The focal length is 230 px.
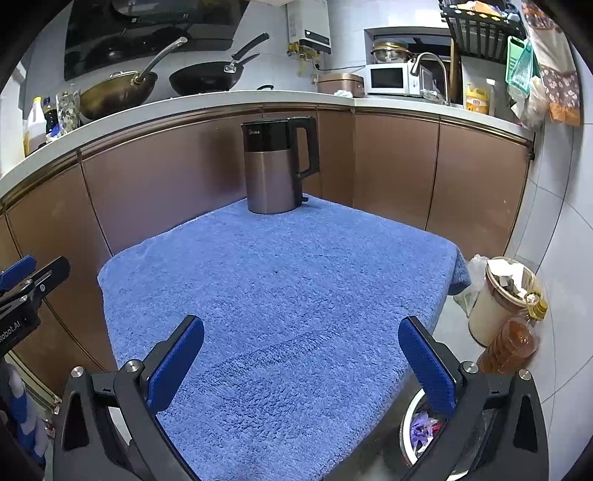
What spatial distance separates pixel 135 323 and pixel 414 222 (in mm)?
1187

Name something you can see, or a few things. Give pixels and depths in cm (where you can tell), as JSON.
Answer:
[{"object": "amber oil bottle", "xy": [511, 346]}, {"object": "blue towel", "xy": [282, 296], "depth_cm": 32.3}, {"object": "round metal bin", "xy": [411, 410], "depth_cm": 31.3}]

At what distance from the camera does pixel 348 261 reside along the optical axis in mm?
384

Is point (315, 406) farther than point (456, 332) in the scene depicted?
No

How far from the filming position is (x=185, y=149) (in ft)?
1.66

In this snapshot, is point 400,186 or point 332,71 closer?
point 400,186

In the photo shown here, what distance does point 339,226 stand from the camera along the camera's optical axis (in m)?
0.49

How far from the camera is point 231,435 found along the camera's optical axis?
15.6cm

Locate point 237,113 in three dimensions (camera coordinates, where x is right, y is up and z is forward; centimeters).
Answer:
(-19.0, 41.4, 57.3)

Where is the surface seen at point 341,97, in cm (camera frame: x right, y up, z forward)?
(18.5, 71.6, 87.5)

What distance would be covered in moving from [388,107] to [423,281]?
0.94 metres

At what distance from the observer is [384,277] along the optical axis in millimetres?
343

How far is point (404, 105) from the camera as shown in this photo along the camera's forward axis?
2.658ft

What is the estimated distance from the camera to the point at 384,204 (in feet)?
3.77

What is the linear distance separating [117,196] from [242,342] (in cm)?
46.7

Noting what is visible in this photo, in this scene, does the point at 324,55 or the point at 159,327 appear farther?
the point at 324,55

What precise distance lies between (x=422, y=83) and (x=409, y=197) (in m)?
0.83

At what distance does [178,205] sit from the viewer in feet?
1.80
